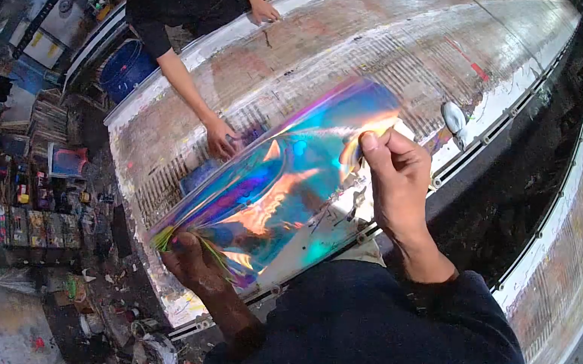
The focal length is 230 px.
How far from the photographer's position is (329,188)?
0.790ft

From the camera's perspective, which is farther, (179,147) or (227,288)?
(179,147)

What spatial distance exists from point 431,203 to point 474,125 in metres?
0.741

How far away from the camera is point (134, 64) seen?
1.115 meters

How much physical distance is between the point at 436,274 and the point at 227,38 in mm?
1196

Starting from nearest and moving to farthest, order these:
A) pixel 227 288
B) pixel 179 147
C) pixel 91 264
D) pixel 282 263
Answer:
1. pixel 227 288
2. pixel 282 263
3. pixel 179 147
4. pixel 91 264

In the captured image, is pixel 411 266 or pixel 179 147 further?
pixel 179 147

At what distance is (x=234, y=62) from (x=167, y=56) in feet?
1.109

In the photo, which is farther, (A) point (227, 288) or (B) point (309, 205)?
(A) point (227, 288)

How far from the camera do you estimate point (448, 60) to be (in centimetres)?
73.1

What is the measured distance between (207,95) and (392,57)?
786mm

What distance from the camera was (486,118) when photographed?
25.82 inches

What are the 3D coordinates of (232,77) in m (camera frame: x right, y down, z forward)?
(-0.248, -0.443, 0.885)

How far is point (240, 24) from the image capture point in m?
0.948

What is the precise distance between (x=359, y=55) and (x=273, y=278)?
0.874m

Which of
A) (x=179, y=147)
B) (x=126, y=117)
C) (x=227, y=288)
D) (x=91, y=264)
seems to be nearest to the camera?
(x=227, y=288)

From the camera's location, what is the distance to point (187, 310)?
0.701m

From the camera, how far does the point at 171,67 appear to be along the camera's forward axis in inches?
25.86

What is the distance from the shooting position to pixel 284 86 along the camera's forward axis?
2.718ft

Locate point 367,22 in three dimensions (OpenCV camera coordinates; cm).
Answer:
(34.3, -73.0, 83.2)

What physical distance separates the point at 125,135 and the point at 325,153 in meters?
1.150

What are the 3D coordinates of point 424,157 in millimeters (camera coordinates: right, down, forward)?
(134, -26, 206)

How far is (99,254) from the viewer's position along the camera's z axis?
5.240 ft
